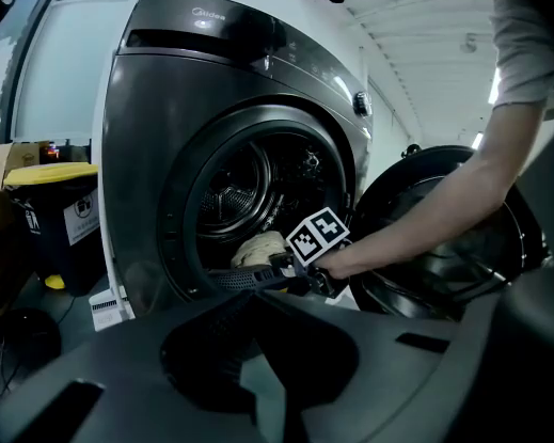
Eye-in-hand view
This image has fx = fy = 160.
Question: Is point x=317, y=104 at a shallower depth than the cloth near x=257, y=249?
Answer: Yes.

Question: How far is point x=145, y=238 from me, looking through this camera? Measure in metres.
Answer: 0.170

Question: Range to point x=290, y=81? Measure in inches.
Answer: 7.7

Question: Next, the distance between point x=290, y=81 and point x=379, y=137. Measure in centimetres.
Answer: 308.5

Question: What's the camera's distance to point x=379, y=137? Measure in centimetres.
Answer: 240.9

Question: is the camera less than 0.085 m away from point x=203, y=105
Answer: No.

